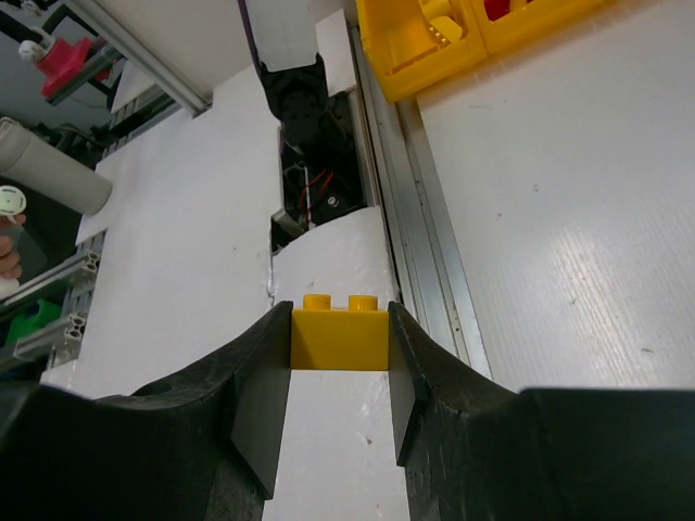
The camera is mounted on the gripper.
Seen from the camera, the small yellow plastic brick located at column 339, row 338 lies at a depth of thirteen centimetres.
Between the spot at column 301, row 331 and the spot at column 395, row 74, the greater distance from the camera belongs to the spot at column 395, row 74.
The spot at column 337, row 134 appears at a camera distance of forty-nine centimetres.
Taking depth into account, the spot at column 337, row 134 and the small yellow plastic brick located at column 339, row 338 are forty centimetres apart.
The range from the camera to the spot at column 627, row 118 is thirty-seven centimetres.
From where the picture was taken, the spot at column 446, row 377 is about eight centimetres away.
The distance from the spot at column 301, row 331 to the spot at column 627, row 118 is thirty-eight centimetres.
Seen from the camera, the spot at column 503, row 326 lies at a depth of thirty-five centimetres.
